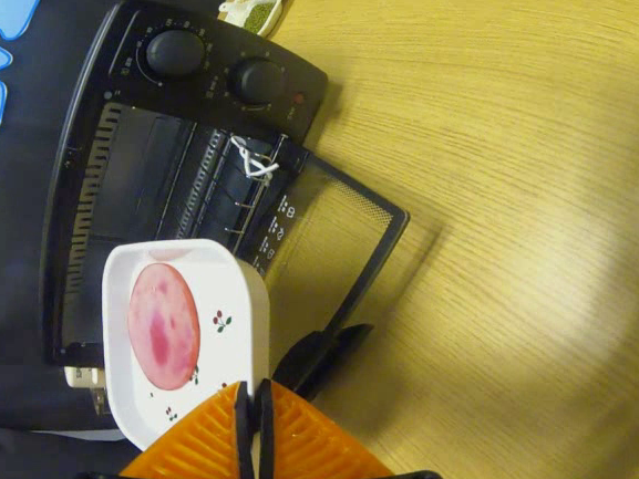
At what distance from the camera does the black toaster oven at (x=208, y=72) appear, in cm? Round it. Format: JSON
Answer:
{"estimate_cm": 20}
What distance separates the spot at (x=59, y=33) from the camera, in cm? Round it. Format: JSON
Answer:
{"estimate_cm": 43}
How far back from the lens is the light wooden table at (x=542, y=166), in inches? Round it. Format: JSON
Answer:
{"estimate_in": 6}
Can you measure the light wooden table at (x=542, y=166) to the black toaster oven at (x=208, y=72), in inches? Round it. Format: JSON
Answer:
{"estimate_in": 8}
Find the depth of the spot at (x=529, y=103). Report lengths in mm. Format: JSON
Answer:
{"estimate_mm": 162}
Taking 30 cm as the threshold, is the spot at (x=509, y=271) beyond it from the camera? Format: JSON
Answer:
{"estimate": false}
